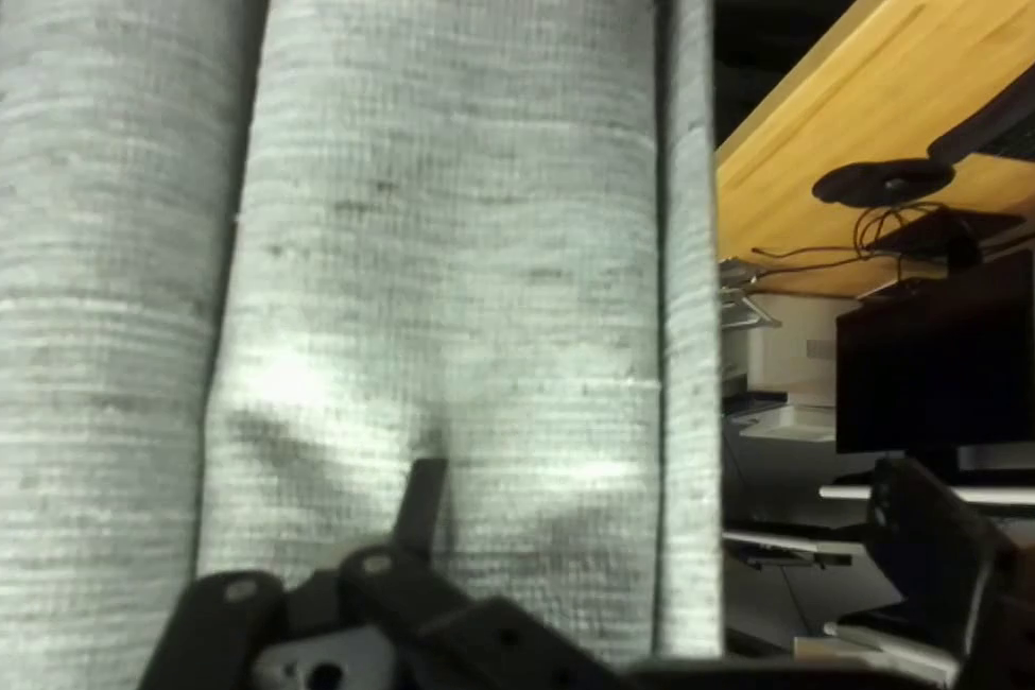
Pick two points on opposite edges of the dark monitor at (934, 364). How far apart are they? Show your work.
Physical size ≈ 35.6 cm
Opposite edges: (932, 284), (937, 447)
Apparent size = sqrt((937 - 932)^2 + (447 - 284)^2) = 163 px
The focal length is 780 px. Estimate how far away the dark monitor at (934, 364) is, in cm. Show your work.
Distance = focal length * physical size / apparent size = 780 * 35.6 / 163 = 170.4 cm
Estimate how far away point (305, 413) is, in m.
0.161
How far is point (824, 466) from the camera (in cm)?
224.2
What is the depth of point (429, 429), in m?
0.166
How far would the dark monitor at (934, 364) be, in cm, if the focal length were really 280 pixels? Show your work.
Distance = focal length * physical size / apparent size = 280 * 35.6 / 163 = 61.2 cm
